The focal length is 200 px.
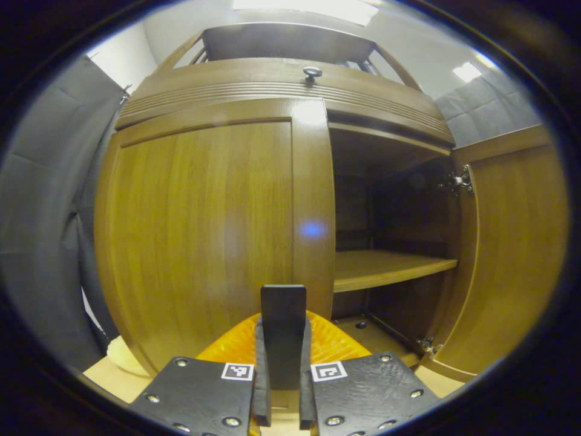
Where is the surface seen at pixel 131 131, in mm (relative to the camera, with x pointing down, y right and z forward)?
(-129, -202, 162)

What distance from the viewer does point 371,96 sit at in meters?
0.236

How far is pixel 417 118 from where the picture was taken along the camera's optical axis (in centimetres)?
24.5

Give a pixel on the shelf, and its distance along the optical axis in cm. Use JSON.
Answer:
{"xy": [389, 269], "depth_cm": 27.9}

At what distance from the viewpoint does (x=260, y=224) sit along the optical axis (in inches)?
6.58

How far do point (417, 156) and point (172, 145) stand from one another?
404 millimetres

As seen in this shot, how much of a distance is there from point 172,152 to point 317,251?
18.5 centimetres

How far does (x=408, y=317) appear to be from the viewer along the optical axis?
375 mm

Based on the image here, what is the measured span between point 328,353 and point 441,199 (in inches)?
15.42

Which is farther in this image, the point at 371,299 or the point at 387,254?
the point at 371,299

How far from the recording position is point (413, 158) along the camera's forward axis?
12.61 inches

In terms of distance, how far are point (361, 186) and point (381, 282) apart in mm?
440

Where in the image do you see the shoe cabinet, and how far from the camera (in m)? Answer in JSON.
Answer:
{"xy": [280, 91], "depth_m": 0.211}

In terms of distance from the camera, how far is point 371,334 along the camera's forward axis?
1.481 ft

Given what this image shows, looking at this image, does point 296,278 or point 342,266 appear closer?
point 296,278

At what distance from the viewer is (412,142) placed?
0.822 feet

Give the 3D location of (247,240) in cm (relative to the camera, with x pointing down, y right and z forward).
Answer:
(2.2, -3.8, 16.6)

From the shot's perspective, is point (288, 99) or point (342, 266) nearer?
point (288, 99)

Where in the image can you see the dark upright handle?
(283, 336)

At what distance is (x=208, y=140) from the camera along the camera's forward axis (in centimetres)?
17.0
